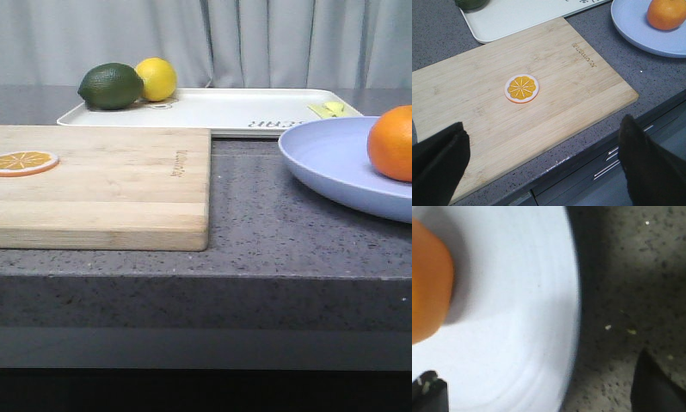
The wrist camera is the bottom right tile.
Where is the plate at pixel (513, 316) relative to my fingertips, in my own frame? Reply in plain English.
13 mm left, 0 mm up and 69 mm forward from the fingertips.
